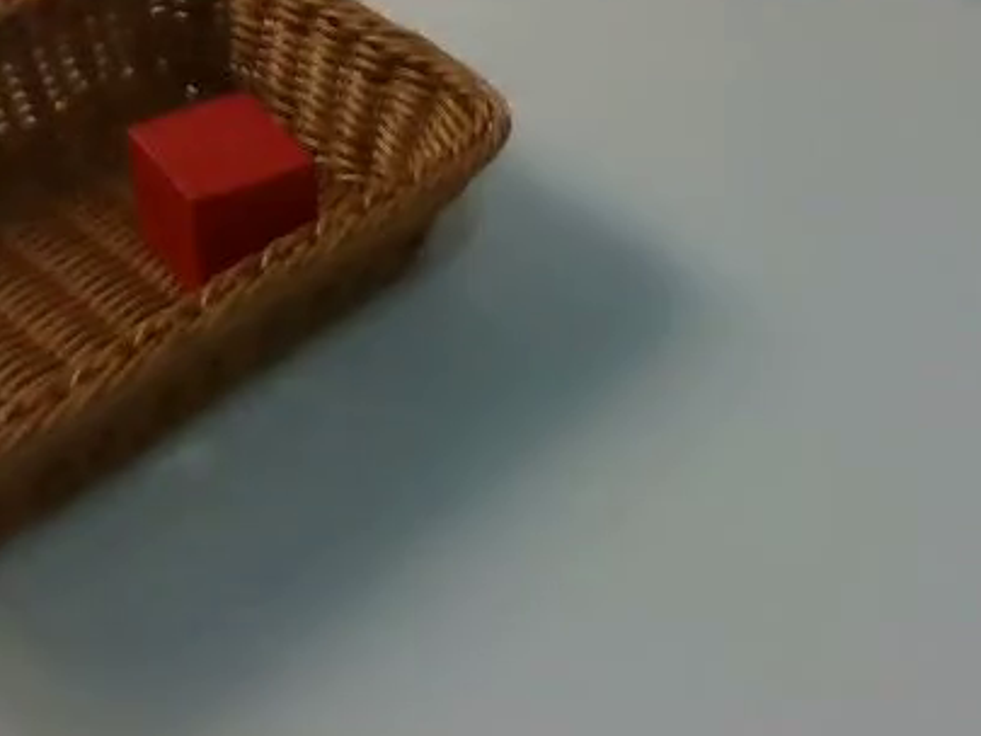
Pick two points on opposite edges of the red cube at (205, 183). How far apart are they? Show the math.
True size: about 6.7 cm
Opposite edges: (140, 222), (291, 133)
Apparent size = sqrt((291 - 140)^2 + (222 - 133)^2) = 175 px
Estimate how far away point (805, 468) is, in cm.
51.2
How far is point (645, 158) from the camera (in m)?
0.630
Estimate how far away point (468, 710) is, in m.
0.436
